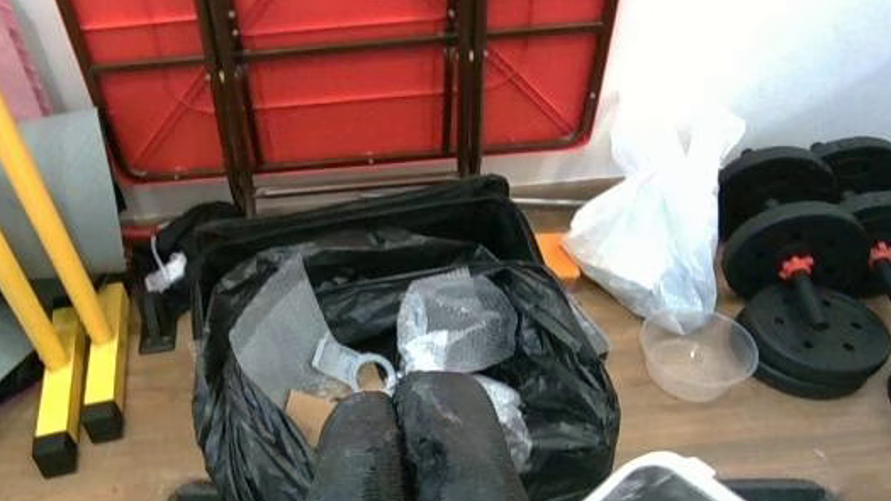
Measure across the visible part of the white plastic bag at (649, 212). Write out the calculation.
Physical size: about 32.3 cm
Endpoints: (633, 312), (665, 121)
Size in the image = sqrt((665 - 633)^2 + (312 - 121)^2) = 194 px
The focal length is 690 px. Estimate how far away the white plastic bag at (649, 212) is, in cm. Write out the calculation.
Depth = focal length * physical size / size in the image = 690 * 32.3 / 194 = 114.9 cm
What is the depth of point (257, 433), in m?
0.79
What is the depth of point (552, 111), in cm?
119.8
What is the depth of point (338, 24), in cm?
107.6
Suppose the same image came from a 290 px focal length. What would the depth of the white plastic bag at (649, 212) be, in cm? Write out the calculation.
Depth = focal length * physical size / size in the image = 290 * 32.3 / 194 = 48.3 cm
